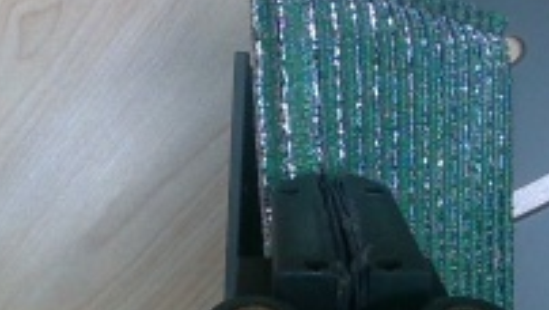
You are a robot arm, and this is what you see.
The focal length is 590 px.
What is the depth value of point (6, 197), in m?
0.187 m.

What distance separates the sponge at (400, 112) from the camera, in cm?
14.0 cm.

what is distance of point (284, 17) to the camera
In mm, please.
119 mm.

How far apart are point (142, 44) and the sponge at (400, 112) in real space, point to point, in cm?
8.6 cm.

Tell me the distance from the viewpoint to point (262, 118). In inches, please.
4.7 in.

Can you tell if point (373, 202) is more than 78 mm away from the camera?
Yes.

